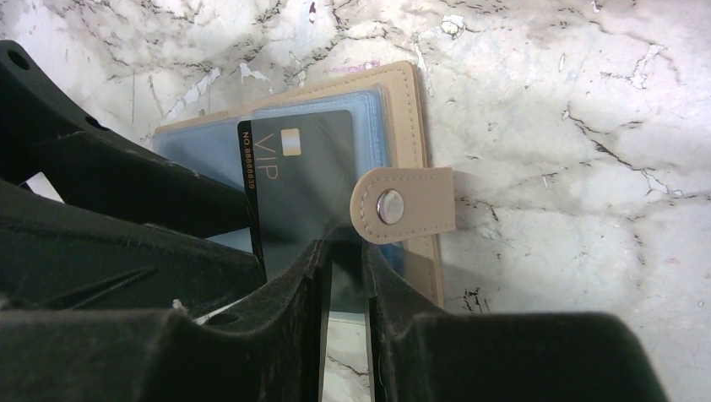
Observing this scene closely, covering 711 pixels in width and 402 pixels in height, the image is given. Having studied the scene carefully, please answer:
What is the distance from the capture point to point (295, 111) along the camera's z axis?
15.0 centimetres

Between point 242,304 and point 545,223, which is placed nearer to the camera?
point 242,304

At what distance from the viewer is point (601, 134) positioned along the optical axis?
110 mm

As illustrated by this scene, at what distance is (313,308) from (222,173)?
10.2cm

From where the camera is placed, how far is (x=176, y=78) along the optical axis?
20.3 centimetres

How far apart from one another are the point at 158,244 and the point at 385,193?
7.3 centimetres

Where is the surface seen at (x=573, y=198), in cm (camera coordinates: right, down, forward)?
(7.0, -0.1, 11.6)

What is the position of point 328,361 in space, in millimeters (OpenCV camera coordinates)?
(-13, 79, 179)

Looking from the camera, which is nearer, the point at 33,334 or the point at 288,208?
the point at 33,334

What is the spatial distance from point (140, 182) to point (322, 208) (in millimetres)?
79

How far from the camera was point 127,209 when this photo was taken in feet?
0.530

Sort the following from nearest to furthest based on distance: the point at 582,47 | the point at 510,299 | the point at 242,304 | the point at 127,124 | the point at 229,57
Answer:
the point at 242,304, the point at 582,47, the point at 510,299, the point at 229,57, the point at 127,124

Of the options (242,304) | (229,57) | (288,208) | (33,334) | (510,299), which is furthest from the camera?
(229,57)

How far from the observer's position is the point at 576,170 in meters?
0.115

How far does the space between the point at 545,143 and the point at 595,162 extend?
16 millimetres

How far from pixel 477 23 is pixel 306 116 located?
0.071 metres

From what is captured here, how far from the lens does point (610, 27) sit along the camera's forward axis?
10.5 centimetres

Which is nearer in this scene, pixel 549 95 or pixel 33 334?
pixel 33 334

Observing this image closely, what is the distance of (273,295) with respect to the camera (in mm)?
89

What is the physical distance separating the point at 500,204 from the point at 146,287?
0.397ft

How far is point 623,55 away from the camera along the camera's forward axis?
104 millimetres

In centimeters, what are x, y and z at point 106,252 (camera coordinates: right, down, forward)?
(-7.3, 1.5, 10.7)

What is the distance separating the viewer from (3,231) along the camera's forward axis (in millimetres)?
90
